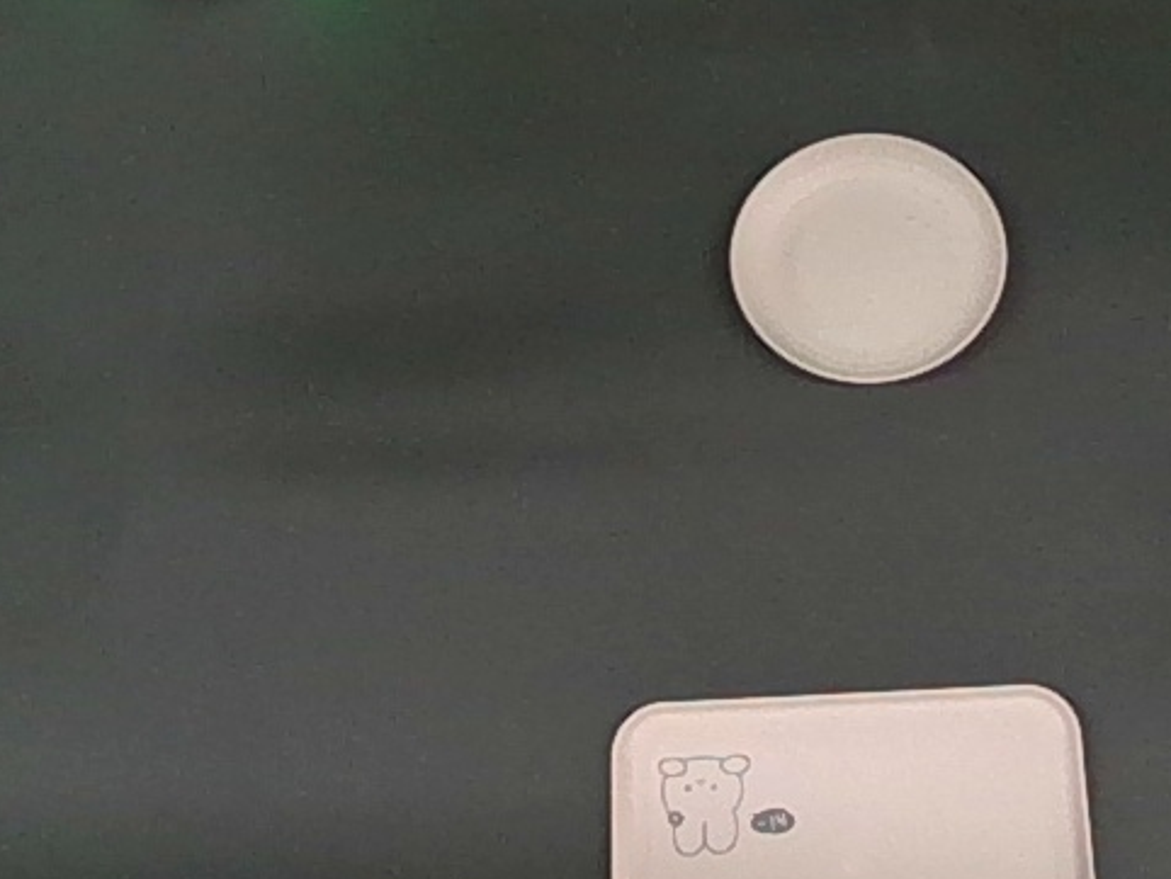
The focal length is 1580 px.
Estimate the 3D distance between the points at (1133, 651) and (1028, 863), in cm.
15.5
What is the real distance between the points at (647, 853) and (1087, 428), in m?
0.414
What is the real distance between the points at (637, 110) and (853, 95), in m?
0.165
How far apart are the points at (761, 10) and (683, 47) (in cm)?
6.7
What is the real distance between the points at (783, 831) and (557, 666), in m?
0.188
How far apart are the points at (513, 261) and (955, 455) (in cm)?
35.7
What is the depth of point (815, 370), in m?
1.116
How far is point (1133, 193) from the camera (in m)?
1.167
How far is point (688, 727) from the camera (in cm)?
104.1
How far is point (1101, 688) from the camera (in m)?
1.040
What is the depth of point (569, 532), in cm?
109.7
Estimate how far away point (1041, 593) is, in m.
1.068
